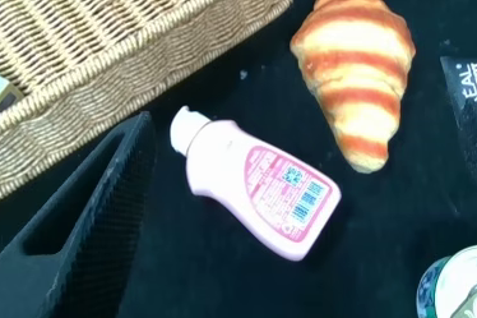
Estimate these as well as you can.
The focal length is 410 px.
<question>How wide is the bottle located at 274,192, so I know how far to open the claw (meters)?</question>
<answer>0.045 metres</answer>
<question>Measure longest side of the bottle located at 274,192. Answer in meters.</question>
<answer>0.110 metres</answer>
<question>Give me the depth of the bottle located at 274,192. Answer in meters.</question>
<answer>0.240 metres</answer>
